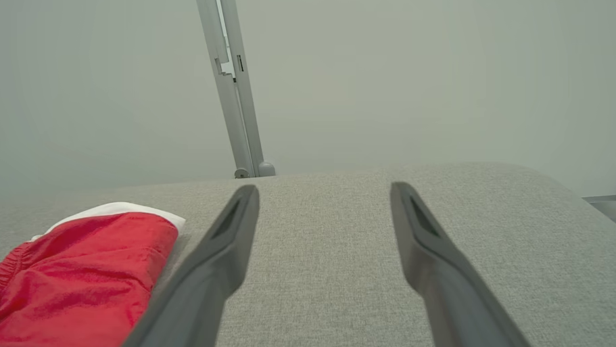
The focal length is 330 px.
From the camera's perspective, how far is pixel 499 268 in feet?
0.953

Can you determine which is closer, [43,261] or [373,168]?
[43,261]

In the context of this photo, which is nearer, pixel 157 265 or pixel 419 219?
pixel 419 219

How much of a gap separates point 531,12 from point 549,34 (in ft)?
0.207

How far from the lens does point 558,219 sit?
0.350 m

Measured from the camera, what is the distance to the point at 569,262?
0.292 meters

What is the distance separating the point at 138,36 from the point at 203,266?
75.9cm

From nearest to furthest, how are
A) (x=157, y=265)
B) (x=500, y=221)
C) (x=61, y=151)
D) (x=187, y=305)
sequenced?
(x=187, y=305)
(x=157, y=265)
(x=500, y=221)
(x=61, y=151)

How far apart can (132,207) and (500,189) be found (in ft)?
1.383

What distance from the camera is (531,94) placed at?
718 millimetres

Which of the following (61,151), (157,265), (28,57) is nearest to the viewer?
(157,265)

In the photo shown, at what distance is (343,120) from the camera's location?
2.529 feet

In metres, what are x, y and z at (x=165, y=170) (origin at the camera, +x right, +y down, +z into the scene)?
(-0.355, -0.008, 0.833)

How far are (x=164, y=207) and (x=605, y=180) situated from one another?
3.282 ft

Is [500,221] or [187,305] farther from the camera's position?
[500,221]

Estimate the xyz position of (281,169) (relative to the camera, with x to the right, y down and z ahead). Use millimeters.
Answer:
(-65, -9, 836)

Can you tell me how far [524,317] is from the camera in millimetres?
247

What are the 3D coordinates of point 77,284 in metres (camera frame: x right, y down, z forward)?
(-0.184, 0.089, 0.266)

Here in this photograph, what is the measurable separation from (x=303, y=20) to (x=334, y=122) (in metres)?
0.229

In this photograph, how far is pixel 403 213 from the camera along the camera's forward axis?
3.68 inches

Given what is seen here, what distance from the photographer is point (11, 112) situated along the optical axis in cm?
77.6

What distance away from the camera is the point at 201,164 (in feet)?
2.697

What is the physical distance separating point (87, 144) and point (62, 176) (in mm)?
130
